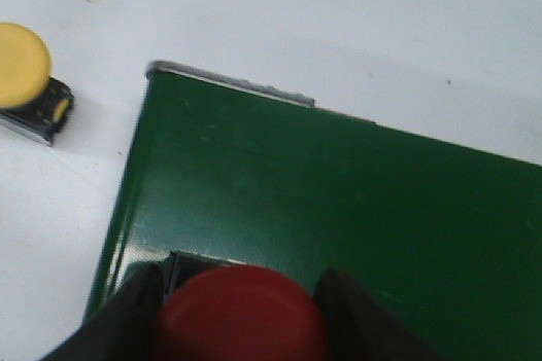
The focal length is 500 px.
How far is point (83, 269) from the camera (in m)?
0.28
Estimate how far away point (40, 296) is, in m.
0.27
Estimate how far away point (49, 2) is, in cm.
29.9
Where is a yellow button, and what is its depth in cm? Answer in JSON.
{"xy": [4, 61], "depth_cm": 21.4}
